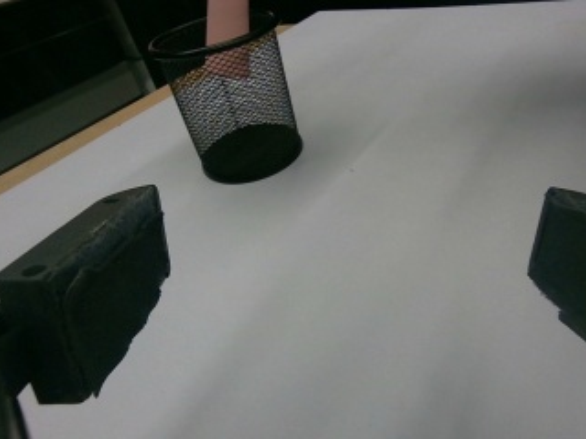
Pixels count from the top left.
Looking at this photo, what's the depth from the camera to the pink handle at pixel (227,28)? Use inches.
10.6

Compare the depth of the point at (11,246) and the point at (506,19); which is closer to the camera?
point at (11,246)

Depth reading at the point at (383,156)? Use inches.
11.3

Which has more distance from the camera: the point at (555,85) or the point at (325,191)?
point at (555,85)

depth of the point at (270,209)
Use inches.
10.4

